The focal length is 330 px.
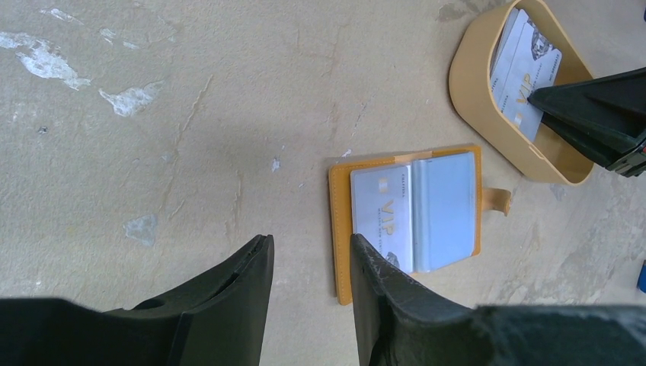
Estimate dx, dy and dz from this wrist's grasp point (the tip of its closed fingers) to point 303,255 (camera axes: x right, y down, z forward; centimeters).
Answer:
(-0.9, 2.4, 8.1)

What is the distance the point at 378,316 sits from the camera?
7.3 centimetres

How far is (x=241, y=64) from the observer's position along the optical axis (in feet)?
0.642

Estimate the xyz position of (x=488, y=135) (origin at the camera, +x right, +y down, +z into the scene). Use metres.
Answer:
(0.140, -0.044, 0.283)

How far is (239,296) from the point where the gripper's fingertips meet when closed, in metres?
0.063

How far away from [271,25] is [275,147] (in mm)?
75

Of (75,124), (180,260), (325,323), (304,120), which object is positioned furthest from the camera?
(325,323)

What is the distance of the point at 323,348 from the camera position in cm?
24.6

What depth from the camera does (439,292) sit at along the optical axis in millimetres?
300

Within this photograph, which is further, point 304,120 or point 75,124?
point 304,120

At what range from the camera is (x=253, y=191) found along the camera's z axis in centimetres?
20.8

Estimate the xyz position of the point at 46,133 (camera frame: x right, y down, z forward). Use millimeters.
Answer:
(-136, -26, 157)

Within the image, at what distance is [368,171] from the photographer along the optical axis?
0.234m

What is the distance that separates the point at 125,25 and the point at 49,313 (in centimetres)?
18.2

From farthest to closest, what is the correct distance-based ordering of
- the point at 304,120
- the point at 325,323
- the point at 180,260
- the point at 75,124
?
the point at 325,323
the point at 304,120
the point at 180,260
the point at 75,124

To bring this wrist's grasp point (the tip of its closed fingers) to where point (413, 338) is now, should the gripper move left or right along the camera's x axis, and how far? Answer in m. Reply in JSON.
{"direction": "right", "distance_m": 0.020}

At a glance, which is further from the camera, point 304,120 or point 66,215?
point 304,120

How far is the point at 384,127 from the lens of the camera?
25.0cm

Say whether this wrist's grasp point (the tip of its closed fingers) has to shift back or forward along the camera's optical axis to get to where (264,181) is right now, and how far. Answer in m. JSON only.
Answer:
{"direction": "forward", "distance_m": 0.062}

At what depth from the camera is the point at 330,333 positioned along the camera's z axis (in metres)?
0.247

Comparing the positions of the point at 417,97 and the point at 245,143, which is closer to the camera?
the point at 245,143

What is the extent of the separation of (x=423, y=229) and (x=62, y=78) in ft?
0.818

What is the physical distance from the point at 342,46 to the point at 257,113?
78 mm

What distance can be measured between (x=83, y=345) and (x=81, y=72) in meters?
0.173

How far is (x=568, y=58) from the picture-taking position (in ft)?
0.964

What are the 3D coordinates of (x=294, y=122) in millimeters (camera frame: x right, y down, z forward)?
(-22, -42, 216)

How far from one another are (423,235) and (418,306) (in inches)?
8.04
